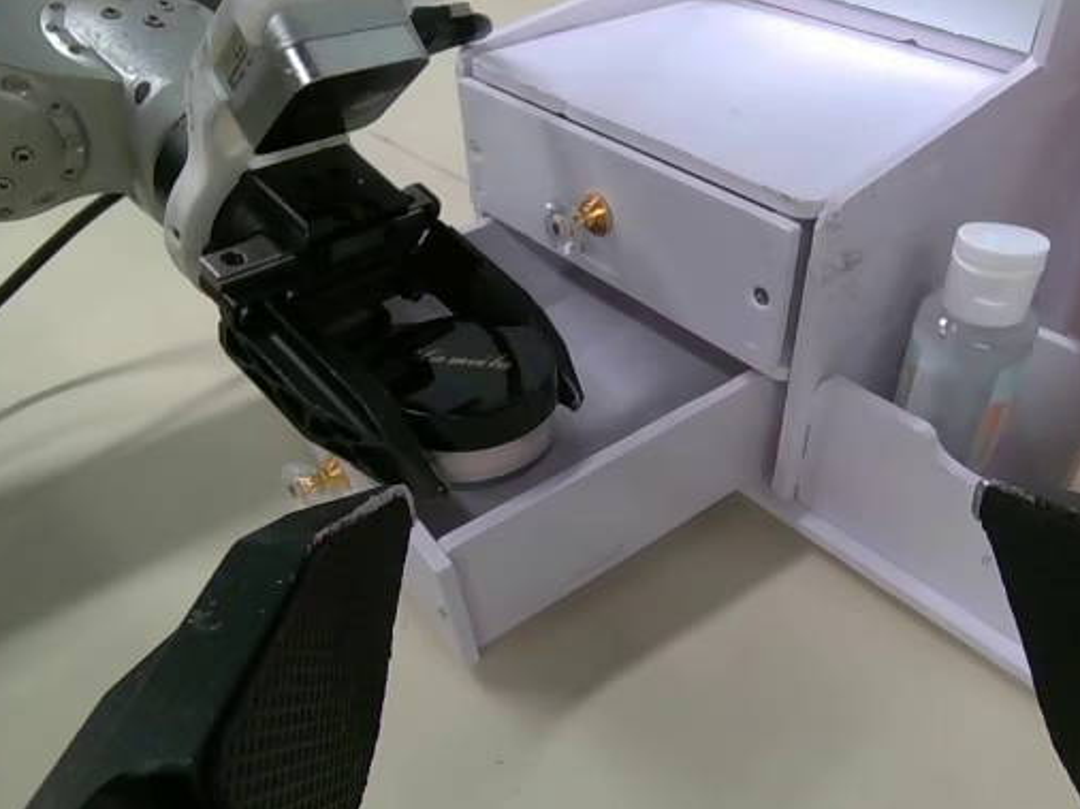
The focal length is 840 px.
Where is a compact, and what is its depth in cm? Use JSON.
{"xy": [474, 383], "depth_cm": 24.2}
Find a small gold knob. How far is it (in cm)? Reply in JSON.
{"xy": [596, 218], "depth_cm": 26.6}
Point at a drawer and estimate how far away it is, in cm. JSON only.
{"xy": [701, 255], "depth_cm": 24.4}
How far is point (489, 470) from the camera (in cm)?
25.1
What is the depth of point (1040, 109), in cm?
25.8
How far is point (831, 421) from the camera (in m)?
0.252
